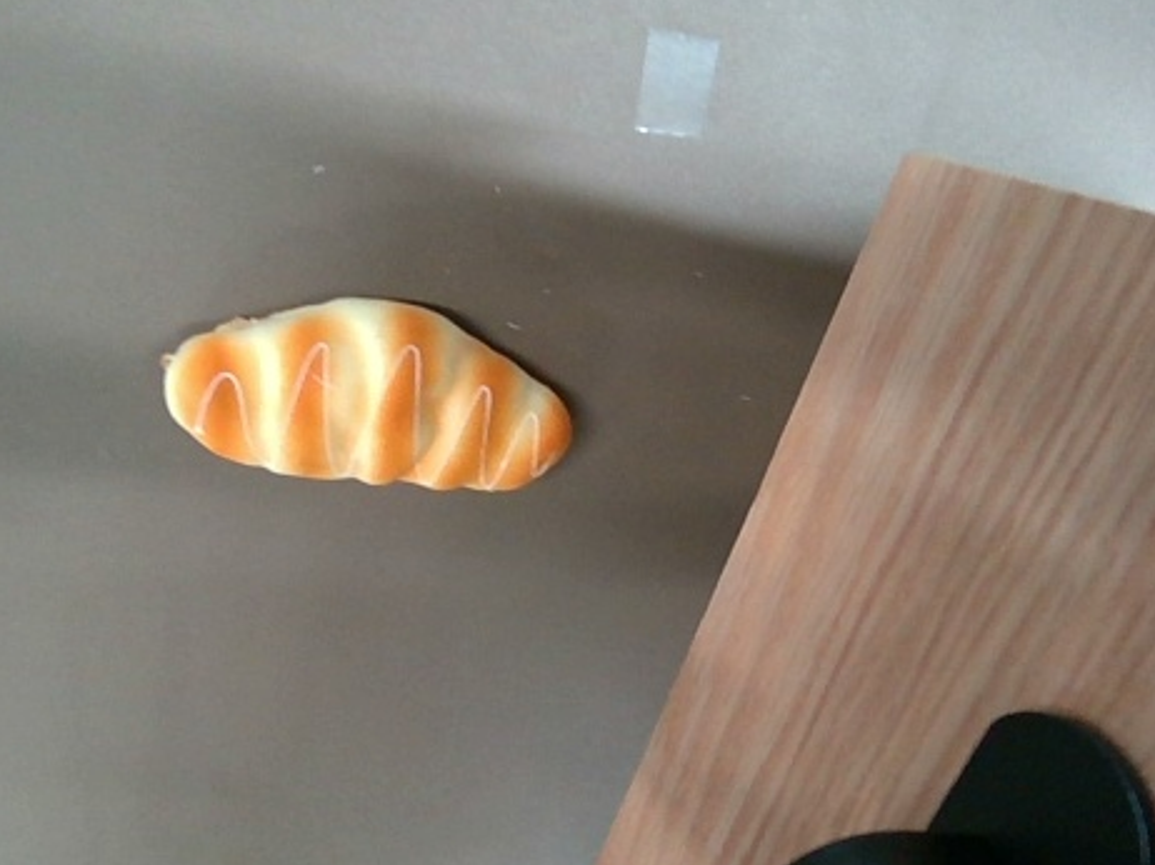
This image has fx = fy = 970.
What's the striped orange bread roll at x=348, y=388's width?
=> About 58mm.
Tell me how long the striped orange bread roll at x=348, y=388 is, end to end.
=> Maybe 133mm.
